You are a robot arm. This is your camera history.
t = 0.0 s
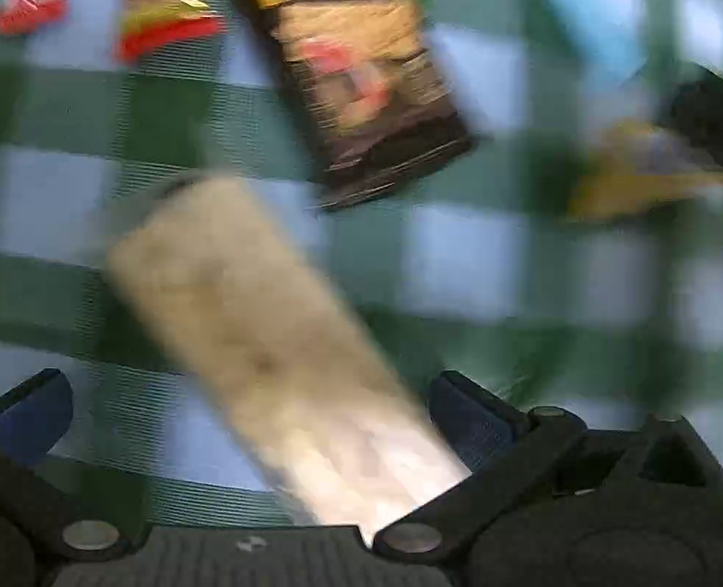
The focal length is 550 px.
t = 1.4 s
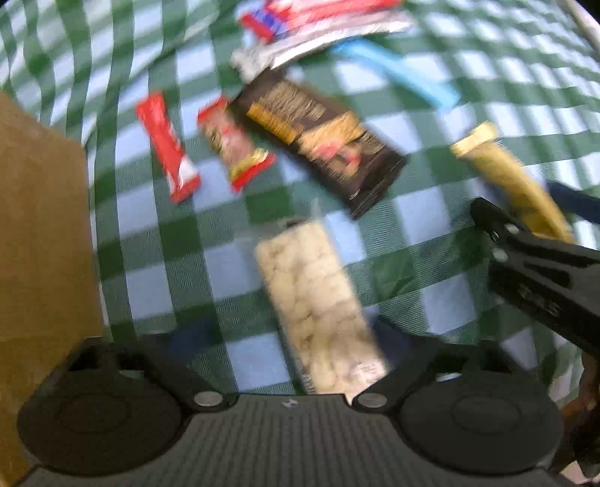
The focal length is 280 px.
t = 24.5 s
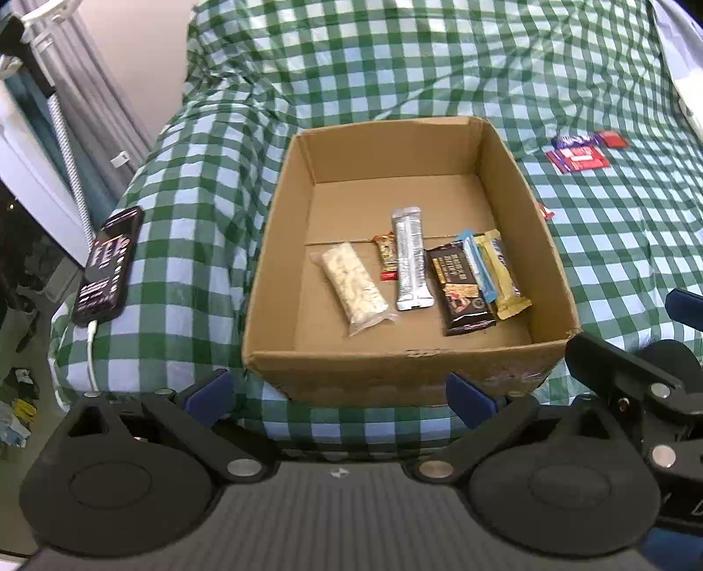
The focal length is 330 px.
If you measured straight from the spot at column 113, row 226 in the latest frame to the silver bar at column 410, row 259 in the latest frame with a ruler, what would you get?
Approximately 37.6 cm.
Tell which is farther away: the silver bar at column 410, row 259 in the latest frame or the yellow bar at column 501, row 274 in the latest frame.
The silver bar is farther.
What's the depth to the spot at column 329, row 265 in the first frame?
The spot at column 329, row 265 in the first frame sits about 16.1 cm away.
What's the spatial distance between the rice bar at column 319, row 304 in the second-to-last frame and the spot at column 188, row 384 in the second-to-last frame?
It's about 7.9 cm.
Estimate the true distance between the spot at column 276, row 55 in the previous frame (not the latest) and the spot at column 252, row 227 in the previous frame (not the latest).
It comes to 13.6 cm.
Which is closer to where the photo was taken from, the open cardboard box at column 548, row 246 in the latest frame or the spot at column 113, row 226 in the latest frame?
Looks like the open cardboard box at column 548, row 246 in the latest frame.
